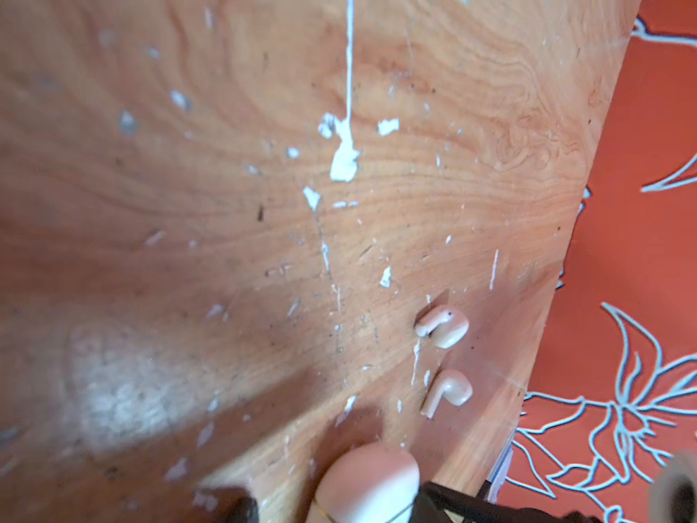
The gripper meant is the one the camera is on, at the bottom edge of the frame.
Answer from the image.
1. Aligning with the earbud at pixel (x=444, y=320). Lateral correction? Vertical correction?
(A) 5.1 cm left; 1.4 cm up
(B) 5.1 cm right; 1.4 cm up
B
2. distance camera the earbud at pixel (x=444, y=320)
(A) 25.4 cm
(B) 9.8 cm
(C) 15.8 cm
C
